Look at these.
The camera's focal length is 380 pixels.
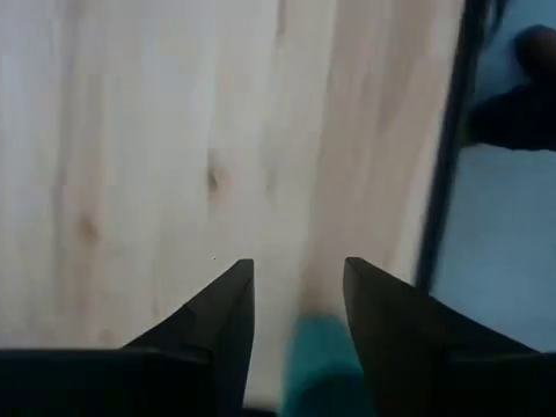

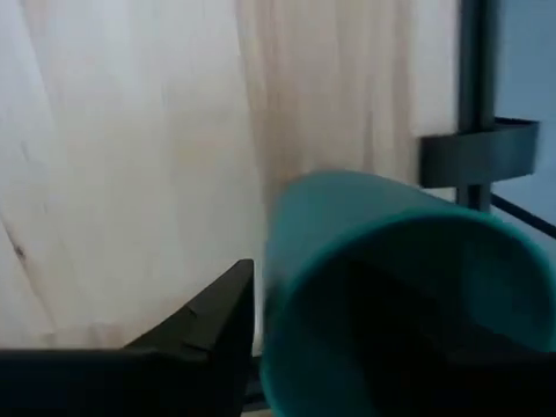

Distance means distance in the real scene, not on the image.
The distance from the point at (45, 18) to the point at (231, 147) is 4 in.
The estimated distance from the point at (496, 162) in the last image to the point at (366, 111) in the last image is 3 in.
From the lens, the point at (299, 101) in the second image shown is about 7 in away.
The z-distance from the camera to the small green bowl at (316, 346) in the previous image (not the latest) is 11 in.
